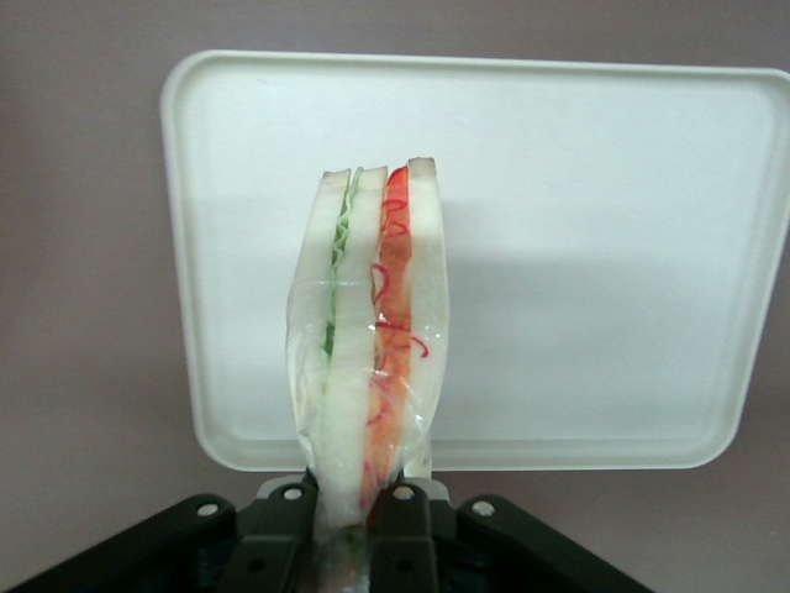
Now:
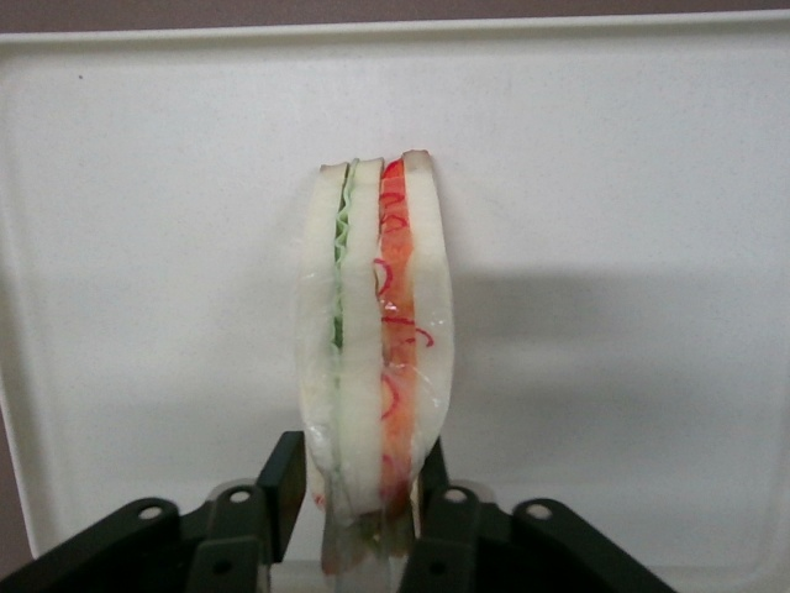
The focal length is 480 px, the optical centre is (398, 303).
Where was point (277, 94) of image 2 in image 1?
[405, 101]
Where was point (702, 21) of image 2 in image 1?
[693, 69]
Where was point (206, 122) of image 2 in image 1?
[352, 118]
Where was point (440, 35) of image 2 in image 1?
[522, 66]
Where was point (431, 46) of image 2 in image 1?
[515, 74]
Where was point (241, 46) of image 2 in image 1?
[382, 65]
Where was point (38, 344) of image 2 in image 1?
[209, 277]
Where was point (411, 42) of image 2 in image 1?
[502, 70]
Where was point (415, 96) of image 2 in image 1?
[501, 108]
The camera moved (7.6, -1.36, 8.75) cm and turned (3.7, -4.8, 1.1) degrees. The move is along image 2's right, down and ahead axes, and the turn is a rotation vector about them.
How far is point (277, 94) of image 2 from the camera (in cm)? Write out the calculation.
Match in image 1: (405, 101)
Lens distortion: small
With the camera's turn undone = (405, 101) rotated by (-3.7, 4.8, -1.1) degrees = (441, 135)
Disparity in x = 441 - 277 = 164 px
Pixels from centre = 441 - 398 = 43 px
Depth = (focal length * move right - pixels from centre * move ahead) / disparity = (480 * 7.6 - 43 * 8.75) / 164 = (3648 - 376.25) / 164 = 3271.75 / 164 = 19.9 cm
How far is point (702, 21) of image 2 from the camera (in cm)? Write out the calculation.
Match in image 1: (693, 69)
Lens distortion: small
With the camera's turn undone = (693, 69) rotated by (-3.7, 4.8, -1.1) degrees = (737, 88)
Disparity in y = 88 - 21 = 67 px
Pixels from centre = 88 - 303 = -215 px
Depth = (focal length * move down - pixels from centre * move ahead) / disparity = (480 * (-1.36) - (-215) * 8.75) / 67 = (-652.8 - (-1881.25)) / 67 = 1228.45 / 67 = 18.3 cm
